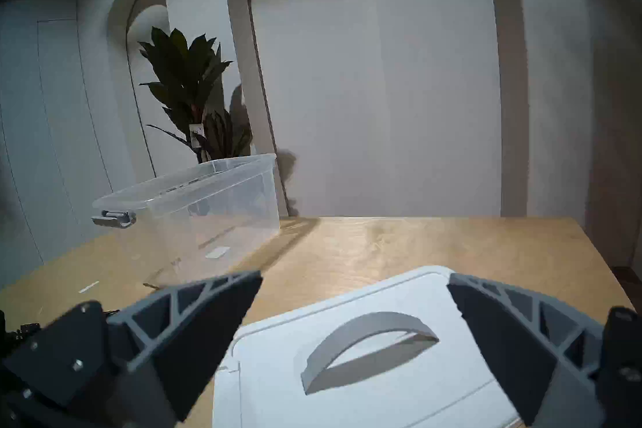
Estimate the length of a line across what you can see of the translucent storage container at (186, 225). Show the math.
Real span ~ 27.1 cm
Edge pixels: (122, 247), (276, 198)
Span in pixels = sqrt((276 - 122)**2 + (247 - 198)**2) = 162 px
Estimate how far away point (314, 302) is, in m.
0.352
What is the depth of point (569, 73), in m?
1.159
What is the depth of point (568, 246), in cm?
37.2
